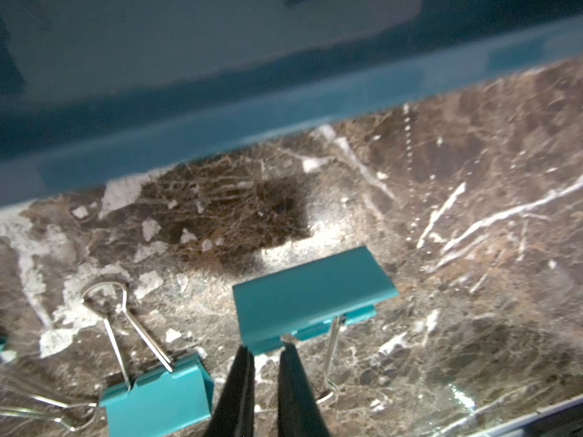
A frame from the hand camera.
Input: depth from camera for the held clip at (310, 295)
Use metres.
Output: 0.091 m
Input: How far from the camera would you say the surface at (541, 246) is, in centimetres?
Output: 16.7 cm
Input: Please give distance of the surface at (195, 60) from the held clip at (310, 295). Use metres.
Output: 0.087 m
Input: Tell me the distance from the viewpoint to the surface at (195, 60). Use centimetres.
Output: 8.1 cm
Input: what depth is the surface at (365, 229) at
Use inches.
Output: 5.0 in
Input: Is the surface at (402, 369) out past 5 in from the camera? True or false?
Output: True
